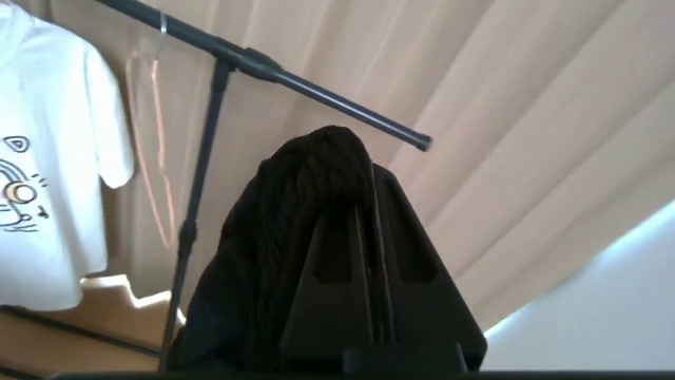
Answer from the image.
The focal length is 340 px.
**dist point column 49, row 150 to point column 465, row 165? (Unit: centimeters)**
approximately 88 cm

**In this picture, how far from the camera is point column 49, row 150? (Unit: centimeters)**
approximately 67 cm

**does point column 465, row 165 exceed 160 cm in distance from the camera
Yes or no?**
no

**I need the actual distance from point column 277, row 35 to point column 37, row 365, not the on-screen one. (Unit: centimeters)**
approximately 123 cm

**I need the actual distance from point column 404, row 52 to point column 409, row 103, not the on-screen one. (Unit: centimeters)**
approximately 11 cm

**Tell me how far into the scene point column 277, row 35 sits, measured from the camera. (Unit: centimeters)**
approximately 68 cm

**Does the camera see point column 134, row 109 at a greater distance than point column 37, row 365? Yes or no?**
no

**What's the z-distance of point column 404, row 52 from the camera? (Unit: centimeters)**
approximately 68 cm

